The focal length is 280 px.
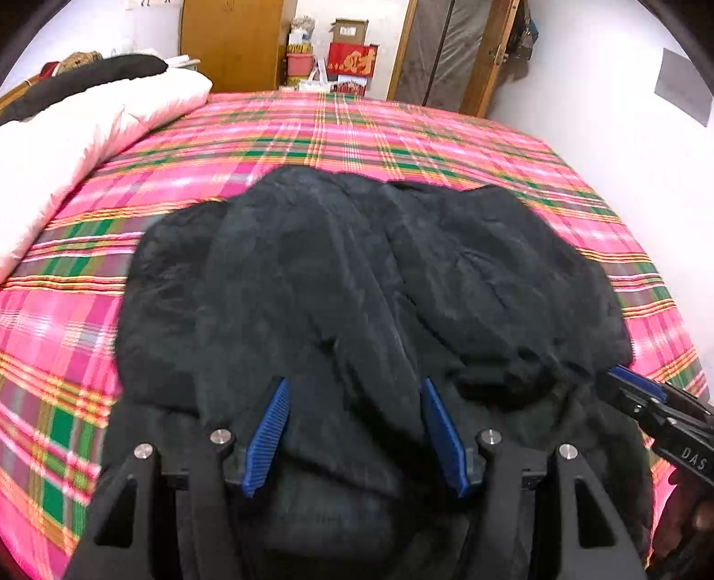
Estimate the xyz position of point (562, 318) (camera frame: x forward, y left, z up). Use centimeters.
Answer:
(15.3, -14.1, -1.7)

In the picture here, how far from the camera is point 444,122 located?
794 millimetres

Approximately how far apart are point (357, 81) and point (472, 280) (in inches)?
99.14

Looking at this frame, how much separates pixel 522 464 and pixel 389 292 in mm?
108

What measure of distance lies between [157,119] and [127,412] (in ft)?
2.58

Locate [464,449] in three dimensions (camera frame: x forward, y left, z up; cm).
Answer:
(6.7, -3.2, -4.6)

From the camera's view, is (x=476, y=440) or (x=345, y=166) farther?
(x=345, y=166)

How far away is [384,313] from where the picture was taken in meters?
0.14

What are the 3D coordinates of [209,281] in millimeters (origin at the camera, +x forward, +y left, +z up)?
(151, 88, 6)

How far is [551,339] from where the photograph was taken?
0.14m

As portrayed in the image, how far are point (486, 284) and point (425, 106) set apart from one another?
3.10 m

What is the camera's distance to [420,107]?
910mm

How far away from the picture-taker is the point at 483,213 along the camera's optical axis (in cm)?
21.4

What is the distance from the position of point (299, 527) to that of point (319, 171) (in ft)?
0.81

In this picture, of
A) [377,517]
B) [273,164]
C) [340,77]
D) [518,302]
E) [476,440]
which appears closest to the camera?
[476,440]

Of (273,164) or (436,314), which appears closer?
(436,314)

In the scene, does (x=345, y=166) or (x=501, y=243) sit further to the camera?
(x=345, y=166)

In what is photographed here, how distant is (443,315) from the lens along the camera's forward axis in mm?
143

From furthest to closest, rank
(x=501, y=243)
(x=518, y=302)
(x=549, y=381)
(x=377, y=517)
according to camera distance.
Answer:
(x=501, y=243) → (x=518, y=302) → (x=549, y=381) → (x=377, y=517)

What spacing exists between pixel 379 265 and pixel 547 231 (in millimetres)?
177

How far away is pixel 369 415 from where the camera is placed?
0.377ft

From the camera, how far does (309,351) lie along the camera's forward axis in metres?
0.13

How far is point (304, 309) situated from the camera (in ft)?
0.47
